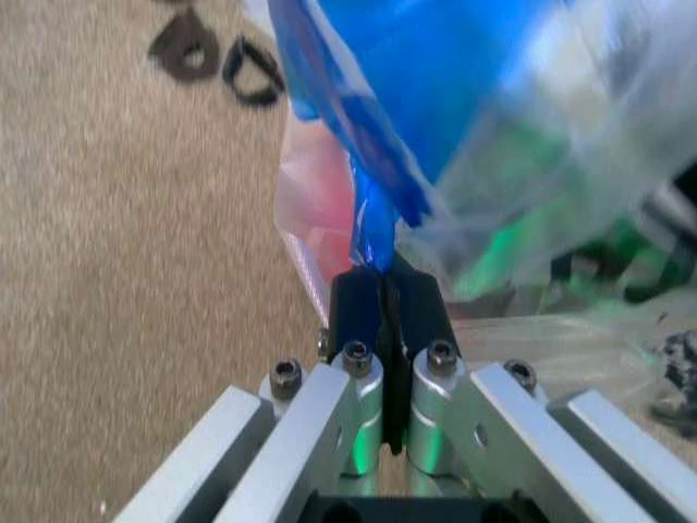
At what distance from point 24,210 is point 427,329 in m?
0.334

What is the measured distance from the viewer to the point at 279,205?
1.148 feet

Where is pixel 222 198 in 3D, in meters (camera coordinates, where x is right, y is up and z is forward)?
(-0.119, 0.047, 0.336)

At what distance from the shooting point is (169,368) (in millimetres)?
279

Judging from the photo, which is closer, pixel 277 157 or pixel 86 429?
pixel 86 429

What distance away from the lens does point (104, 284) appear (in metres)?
0.281

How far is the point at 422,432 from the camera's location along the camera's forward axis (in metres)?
0.092

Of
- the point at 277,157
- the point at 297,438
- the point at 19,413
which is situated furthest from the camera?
the point at 277,157

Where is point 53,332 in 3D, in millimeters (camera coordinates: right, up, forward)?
(-220, -38, 261)

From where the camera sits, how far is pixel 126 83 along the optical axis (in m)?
0.336

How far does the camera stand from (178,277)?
0.303 meters

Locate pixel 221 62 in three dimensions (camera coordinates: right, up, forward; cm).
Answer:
(-13.3, 16.1, 37.1)

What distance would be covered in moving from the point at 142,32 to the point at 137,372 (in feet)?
0.845

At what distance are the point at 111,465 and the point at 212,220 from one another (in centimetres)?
16.4

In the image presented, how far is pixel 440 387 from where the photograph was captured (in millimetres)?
85

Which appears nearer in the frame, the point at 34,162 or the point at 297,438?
the point at 297,438

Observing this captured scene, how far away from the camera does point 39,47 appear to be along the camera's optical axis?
0.320m

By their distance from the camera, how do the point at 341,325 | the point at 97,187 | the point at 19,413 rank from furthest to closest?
1. the point at 97,187
2. the point at 19,413
3. the point at 341,325

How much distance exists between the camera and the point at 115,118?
323 millimetres

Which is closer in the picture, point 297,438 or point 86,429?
point 297,438

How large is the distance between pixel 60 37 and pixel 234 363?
285mm

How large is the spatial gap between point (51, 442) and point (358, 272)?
0.847 ft

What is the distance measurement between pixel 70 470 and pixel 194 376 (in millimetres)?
89
